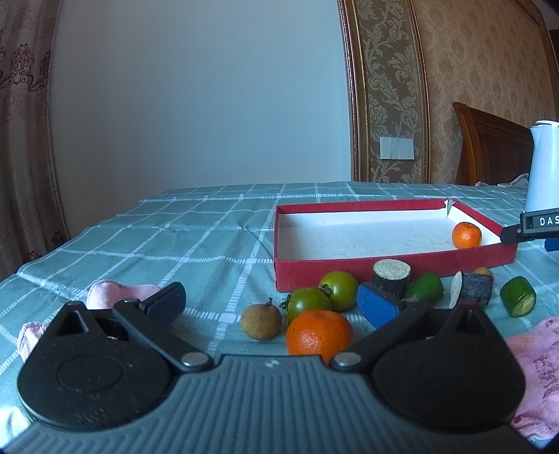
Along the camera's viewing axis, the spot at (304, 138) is 94 cm out.
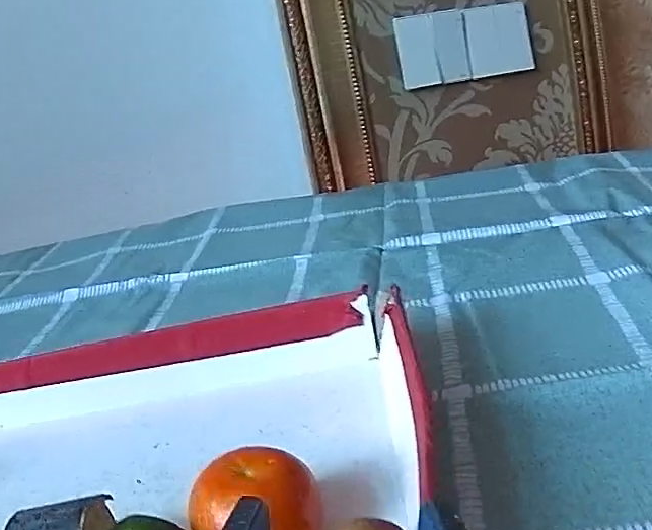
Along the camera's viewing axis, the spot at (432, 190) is 65 cm out.
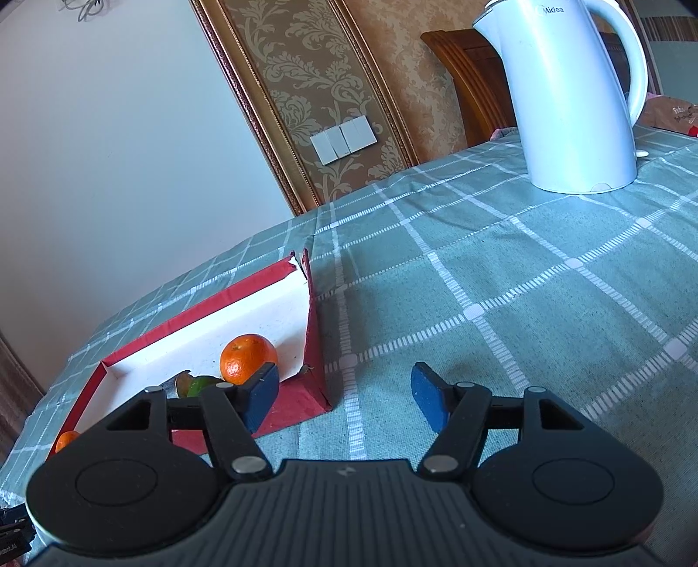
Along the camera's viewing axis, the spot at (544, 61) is 22 cm out.
